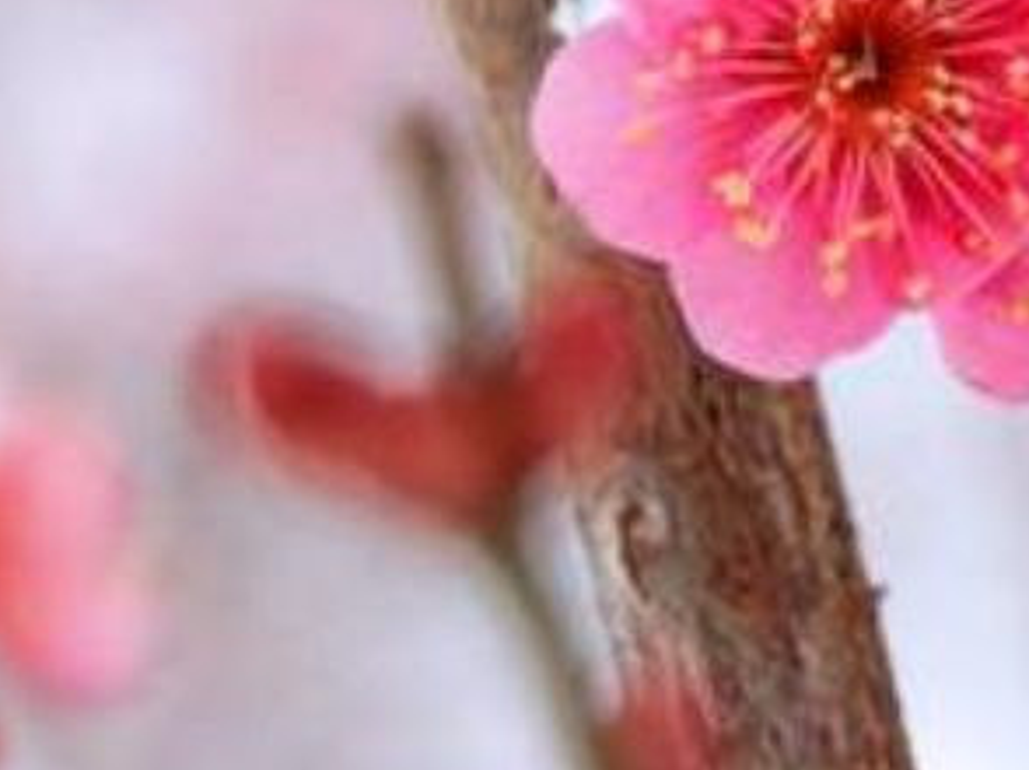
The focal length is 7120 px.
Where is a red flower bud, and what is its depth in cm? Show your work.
Position in the image: (369, 425)
Edges: (204, 355), (519, 484)
Size in the image = √((519 − 204)² + (484 − 355)²) = 340 px
Physical size ≈ 1.1 cm
Depth = focal length × physical size ÷ size in the image = 7120 × 1.1 ÷ 340 = 23.0 cm
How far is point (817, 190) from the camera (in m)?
0.305
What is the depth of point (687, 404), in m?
0.306
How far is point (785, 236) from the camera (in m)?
0.302
